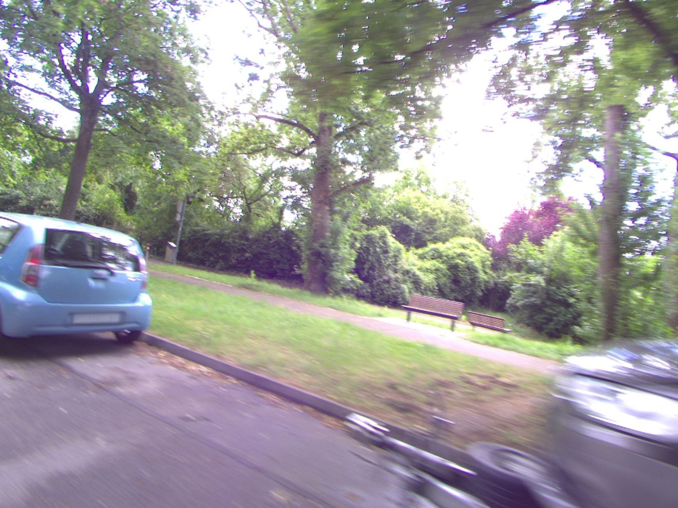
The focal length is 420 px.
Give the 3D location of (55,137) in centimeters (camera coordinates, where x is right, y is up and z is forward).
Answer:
(-983, 387, 1528)

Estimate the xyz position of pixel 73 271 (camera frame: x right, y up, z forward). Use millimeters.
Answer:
(-3041, -194, 4982)

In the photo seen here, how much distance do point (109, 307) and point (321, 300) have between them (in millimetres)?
9024

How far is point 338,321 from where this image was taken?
9.34 metres

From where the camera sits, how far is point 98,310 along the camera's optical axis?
16.9 feet

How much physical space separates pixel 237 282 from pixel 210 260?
1061 cm

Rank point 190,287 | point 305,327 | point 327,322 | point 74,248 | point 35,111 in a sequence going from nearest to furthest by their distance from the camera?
1. point 74,248
2. point 305,327
3. point 327,322
4. point 190,287
5. point 35,111

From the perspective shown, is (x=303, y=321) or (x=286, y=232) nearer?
(x=303, y=321)

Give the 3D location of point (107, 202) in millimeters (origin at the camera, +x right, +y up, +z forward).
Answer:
(-15285, 3246, 28761)

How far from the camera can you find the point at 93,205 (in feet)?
93.4

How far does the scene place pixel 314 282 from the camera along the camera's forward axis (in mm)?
15786

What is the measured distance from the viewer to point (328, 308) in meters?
12.6

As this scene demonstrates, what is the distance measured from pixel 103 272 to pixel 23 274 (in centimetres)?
75

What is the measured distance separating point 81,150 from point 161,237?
11.4 metres

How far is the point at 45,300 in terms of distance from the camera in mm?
4808

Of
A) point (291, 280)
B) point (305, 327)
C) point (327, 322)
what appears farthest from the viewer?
point (291, 280)

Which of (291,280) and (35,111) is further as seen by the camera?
(291,280)

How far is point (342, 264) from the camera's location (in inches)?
625

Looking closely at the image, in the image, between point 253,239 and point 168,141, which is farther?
point 253,239

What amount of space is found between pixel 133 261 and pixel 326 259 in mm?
10012

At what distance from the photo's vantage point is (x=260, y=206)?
1121 inches

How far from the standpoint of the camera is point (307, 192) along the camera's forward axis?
71.0 feet

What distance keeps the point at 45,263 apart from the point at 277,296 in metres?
9.11
